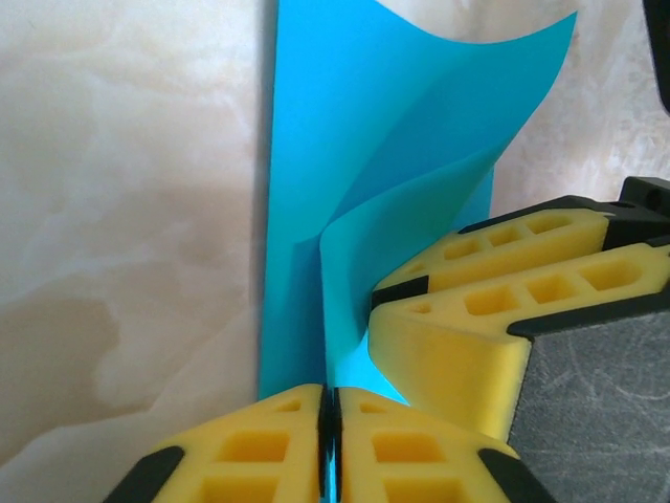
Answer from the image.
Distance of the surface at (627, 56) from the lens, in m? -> Somewhere near 0.219 m.
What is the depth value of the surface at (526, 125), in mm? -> I'd say 160 mm.
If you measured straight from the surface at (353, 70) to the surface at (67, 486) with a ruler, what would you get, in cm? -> Just about 10.3 cm.
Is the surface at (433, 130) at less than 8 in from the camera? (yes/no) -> yes
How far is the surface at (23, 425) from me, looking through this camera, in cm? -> 6.7 cm, roughly.
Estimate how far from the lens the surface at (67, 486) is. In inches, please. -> 2.9 in, roughly.
